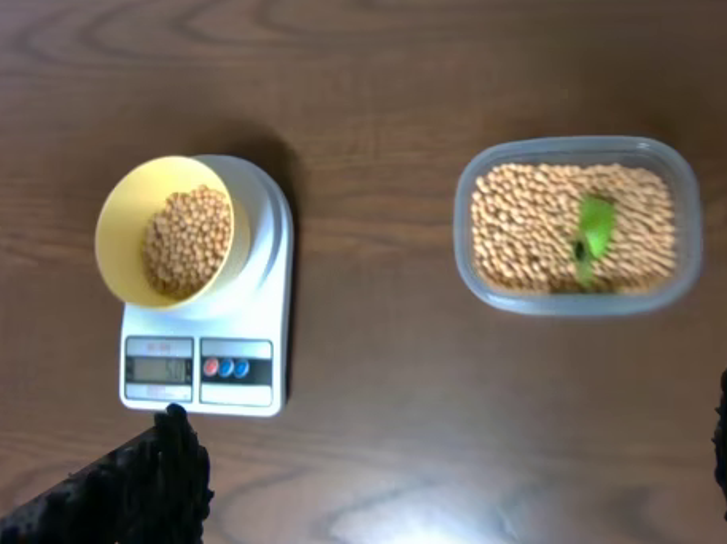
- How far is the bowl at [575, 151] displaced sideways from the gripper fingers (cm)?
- The sideways correction needed to align the end effector with the bowl at [575, 151] is 9.2 cm right.
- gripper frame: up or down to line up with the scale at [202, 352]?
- For pointing at the scale at [202, 352], the required vertical shift in the tool frame is down.
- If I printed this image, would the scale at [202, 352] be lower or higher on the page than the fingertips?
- In the image, the scale at [202, 352] appears higher than the fingertips.
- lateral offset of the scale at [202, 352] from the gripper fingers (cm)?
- The off-center distance of the scale from the gripper centerline is 20.4 cm left.
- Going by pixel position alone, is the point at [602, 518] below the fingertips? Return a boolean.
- True.
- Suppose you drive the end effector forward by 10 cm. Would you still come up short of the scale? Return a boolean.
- true
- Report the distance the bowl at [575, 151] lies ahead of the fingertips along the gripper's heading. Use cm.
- For the fingertips to be even with the bowl at [575, 151], the arm must advance 28.8 cm.
